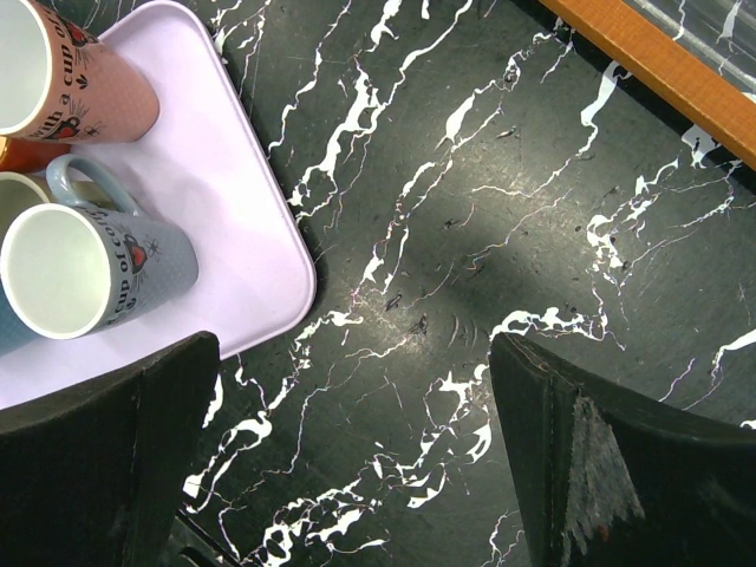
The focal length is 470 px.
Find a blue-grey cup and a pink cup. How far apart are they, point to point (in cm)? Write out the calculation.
Blue-grey cup: at (83, 273), depth ≈ 23.2 cm
Pink cup: at (71, 71), depth ≈ 22.6 cm
Gap in the image plane ≈ 9.9 cm
Depth gap = 23.2 - 22.6 = 0.6 cm
Distance = sqrt(gap in the image plane^2 + depth gap^2) = sqrt(9.9^2 + 0.6^2) = 9.9 cm
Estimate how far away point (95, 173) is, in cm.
27.1
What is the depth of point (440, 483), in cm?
29.8
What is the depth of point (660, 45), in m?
0.22
